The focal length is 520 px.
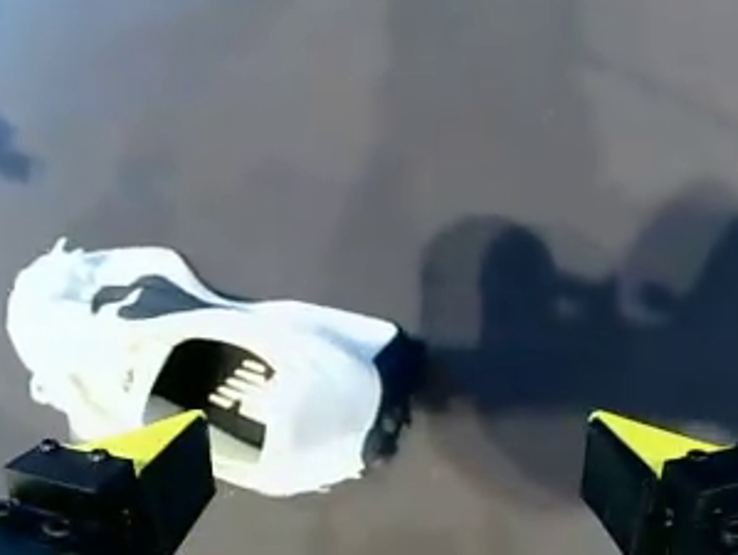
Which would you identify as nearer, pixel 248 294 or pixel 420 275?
pixel 420 275

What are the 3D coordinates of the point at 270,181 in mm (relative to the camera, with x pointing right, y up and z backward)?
(-61, 58, -311)

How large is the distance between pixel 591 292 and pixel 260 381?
0.179 m

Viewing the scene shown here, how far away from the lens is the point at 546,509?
0.848 ft

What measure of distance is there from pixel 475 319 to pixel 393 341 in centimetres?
4.5

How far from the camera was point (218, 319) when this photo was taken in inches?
9.15

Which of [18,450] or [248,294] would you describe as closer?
[248,294]

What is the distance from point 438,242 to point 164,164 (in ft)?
0.648

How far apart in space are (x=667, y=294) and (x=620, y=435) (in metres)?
0.193

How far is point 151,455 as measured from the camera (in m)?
0.089

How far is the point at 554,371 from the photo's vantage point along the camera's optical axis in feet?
0.854

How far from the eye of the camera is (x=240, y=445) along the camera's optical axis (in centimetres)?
26.2

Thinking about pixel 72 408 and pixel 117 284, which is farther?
pixel 117 284

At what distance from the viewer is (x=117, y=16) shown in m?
0.363

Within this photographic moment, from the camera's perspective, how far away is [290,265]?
0.306 metres

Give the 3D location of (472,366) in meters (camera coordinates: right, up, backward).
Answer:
(0.055, -0.048, -0.273)

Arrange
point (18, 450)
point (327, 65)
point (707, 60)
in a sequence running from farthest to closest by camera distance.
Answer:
point (18, 450), point (327, 65), point (707, 60)

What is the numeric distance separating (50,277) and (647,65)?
0.376 meters

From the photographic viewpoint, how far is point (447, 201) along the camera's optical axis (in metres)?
0.280

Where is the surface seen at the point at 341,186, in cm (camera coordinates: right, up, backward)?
(-1.6, 5.2, -29.8)

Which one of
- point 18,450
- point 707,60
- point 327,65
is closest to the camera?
point 707,60

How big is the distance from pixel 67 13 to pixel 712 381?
57.9cm

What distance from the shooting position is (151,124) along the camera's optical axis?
34.3cm
